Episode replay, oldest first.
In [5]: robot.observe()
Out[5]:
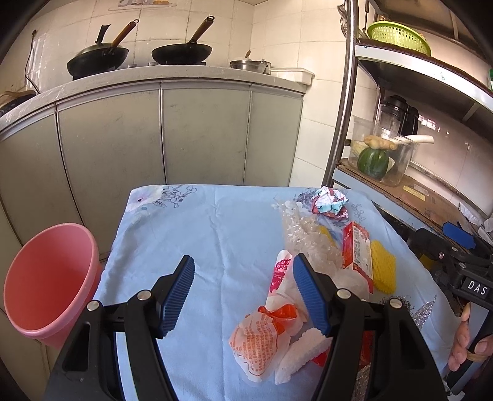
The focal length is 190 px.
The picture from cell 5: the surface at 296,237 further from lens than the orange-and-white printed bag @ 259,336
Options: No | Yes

Yes

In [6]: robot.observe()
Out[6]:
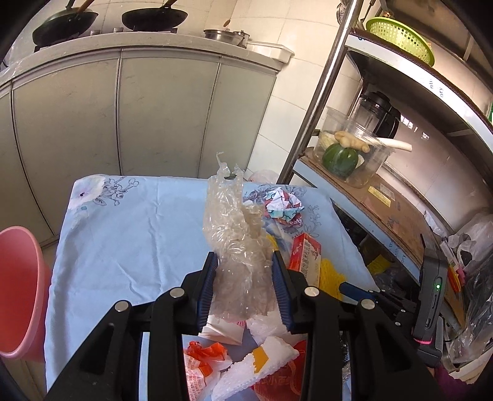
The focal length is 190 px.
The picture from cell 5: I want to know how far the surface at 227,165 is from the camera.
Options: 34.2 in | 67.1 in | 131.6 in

34.2 in

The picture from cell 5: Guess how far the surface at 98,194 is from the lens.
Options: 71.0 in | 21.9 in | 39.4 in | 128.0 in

21.9 in

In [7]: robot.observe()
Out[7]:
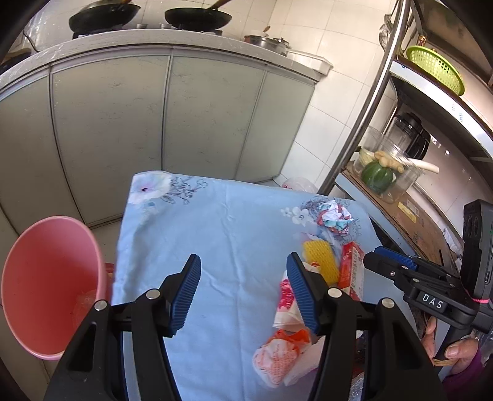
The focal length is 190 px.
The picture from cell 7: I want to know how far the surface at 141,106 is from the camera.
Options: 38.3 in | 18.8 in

18.8 in

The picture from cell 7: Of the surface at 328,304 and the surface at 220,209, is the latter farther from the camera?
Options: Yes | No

Yes

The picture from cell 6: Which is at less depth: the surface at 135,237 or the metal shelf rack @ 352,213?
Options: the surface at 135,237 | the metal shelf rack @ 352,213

the surface at 135,237

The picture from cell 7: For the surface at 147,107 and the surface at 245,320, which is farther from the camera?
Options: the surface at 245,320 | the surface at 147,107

the surface at 147,107

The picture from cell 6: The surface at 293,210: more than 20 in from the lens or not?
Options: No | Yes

No

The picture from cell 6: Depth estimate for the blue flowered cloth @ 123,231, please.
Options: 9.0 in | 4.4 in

9.0 in

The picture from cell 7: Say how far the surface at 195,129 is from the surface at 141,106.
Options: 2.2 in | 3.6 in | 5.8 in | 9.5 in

9.5 in

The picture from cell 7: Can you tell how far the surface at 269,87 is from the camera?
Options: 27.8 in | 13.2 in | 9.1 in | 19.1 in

27.8 in

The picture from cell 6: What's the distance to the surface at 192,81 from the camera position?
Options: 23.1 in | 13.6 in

23.1 in

